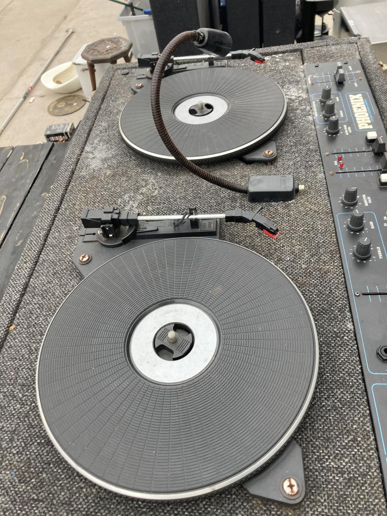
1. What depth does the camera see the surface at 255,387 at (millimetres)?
536 millimetres
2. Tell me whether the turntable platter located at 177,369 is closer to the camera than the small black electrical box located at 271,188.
yes
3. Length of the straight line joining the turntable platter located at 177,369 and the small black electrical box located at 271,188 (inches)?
9.5 inches
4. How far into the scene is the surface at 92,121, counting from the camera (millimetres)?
916 millimetres
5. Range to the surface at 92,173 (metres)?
0.817 metres
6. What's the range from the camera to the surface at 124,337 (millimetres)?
583 millimetres
